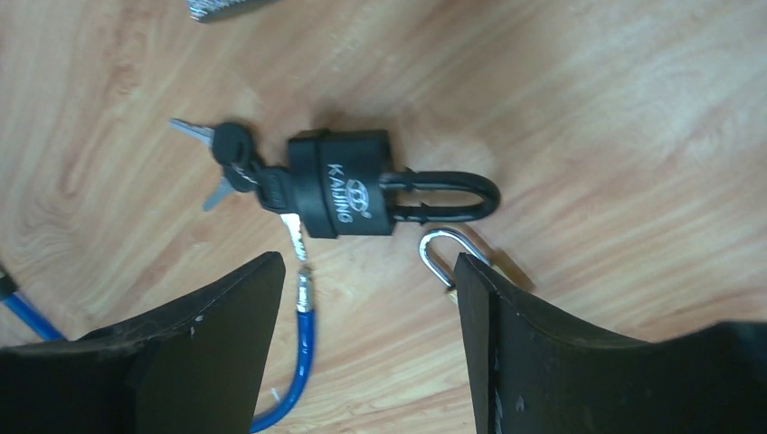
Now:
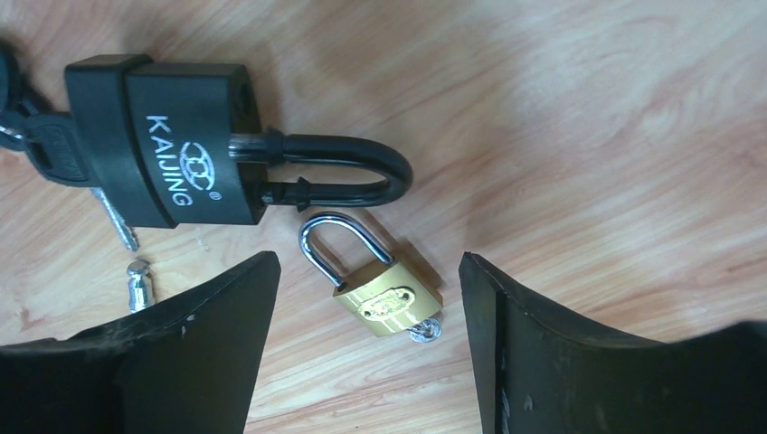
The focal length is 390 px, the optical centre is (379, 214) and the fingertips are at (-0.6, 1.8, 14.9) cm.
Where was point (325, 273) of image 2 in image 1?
[439, 277]
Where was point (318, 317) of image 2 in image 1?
[432, 315]
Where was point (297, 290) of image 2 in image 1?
[416, 291]
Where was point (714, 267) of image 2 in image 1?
out of view
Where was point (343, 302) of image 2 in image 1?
[451, 302]
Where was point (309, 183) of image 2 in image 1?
[428, 206]
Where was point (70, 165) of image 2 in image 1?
[277, 199]
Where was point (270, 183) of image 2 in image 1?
[401, 206]
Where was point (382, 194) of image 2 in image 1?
[479, 212]
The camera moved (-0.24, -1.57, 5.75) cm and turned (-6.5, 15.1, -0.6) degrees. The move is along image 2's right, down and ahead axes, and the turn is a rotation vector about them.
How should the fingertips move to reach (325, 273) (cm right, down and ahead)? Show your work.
In image 1: (439, 277)
Lens distortion: small
With the camera's turn undone = (439, 277) rotated by (6.5, -15.1, 0.6) degrees = (335, 232)
Disparity in y = 232 - 273 = -41 px
Pixels from centre = 232 - 214 = 18 px
Depth = (focal length * move down - pixels from centre * move ahead) / disparity = (390 * (-1.57) - 18 * 5.75) / (-41) = (-612.3 - 103.5) / (-41) = -715.8 / (-41) = 17.5 cm
Right of the camera = (x - centre x) * depth / focal length = (325 - 379) * 17.5 / 390 = -2.4 cm
Down from the camera = (y - centre y) * depth / focal length = (273 - 214) * 17.5 / 390 = 2.6 cm
Offset = (right, down, depth) - fingertips = (-2.4, 2.6, 17.5) - (-0.6, 1.8, 14.9) = (-1.8, 0.8, 2.6) cm
If I closed now, would that point be between the fingertips? no
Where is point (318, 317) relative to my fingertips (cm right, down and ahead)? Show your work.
In image 1: (432, 315)
Lens distortion: small
With the camera's turn undone = (432, 315) rotated by (6.5, -15.1, 0.6) degrees = (328, 269)
Disparity in y = 269 - 317 = -48 px
Pixels from centre = 269 - 214 = 55 px
Depth = (focal length * move down - pixels from centre * move ahead) / disparity = (390 * (-1.57) - 55 * 5.75) / (-48) = (-612.3 - 316.25) / (-48) = -928.55 / (-48) = 19.3 cm
Right of the camera = (x - centre x) * depth / focal length = (318 - 379) * 19.3 / 390 = -3.0 cm
Down from the camera = (y - centre y) * depth / focal length = (317 - 214) * 19.3 / 390 = 5.1 cm
Offset = (right, down, depth) - fingertips = (-3.0, 5.1, 19.3) - (-0.6, 1.8, 14.9) = (-2.4, 3.3, 4.4) cm
If I closed now, would that point be between the fingertips? no
